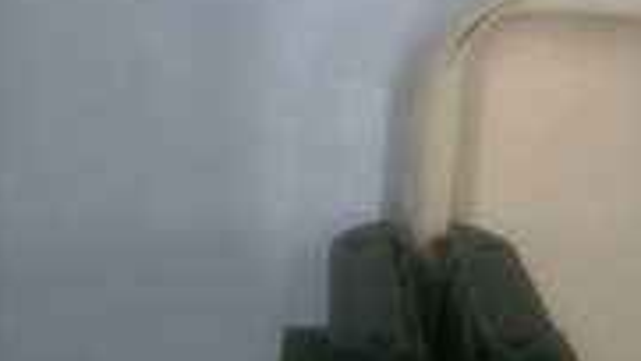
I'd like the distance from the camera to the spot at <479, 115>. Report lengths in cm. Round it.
about 11 centimeters
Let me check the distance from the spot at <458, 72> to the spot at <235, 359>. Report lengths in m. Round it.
about 0.05 meters
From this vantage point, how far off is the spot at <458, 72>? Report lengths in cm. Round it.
about 11 centimeters
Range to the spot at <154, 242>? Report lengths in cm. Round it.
about 11 centimeters
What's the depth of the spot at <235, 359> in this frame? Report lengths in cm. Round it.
about 12 centimeters
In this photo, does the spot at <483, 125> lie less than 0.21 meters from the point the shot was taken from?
yes
